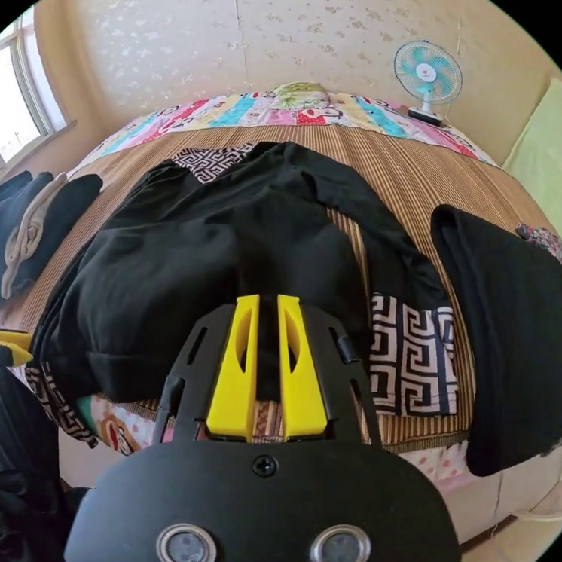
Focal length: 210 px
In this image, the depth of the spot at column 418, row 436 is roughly 131 millimetres.
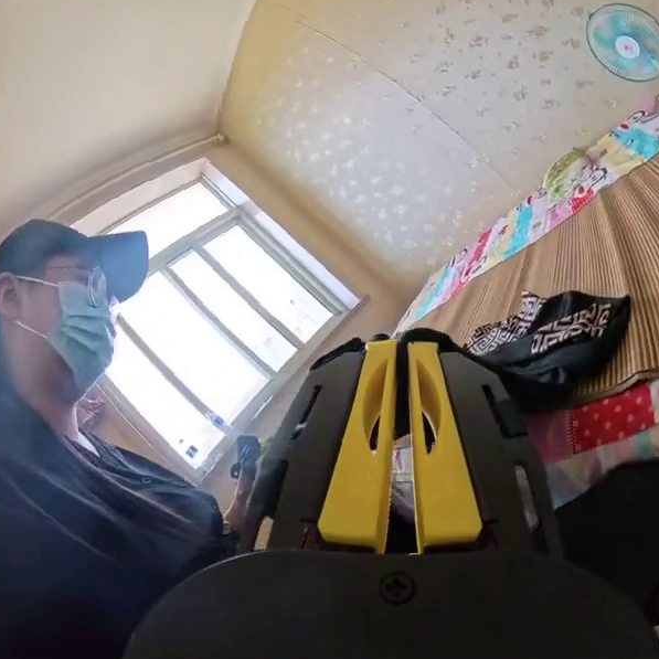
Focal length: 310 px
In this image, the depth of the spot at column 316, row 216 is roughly 2769 millimetres.
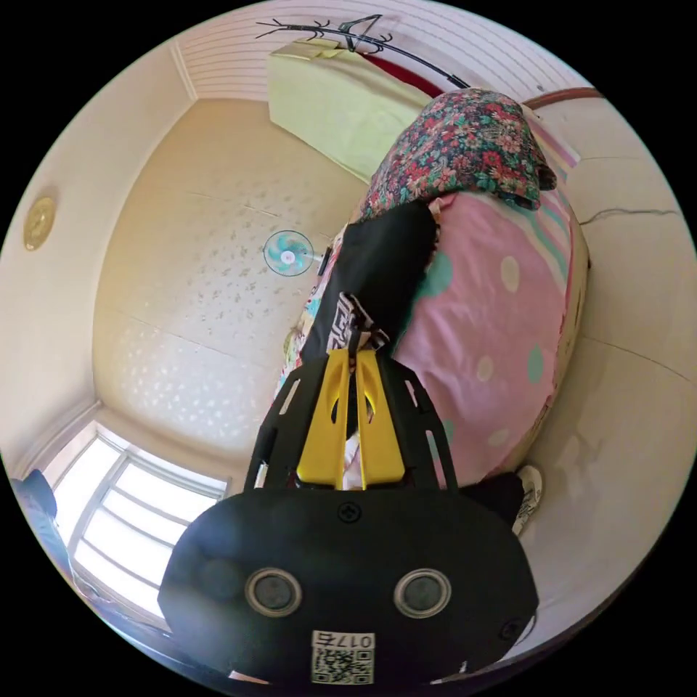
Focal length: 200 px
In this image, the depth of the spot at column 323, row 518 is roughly 43 millimetres.
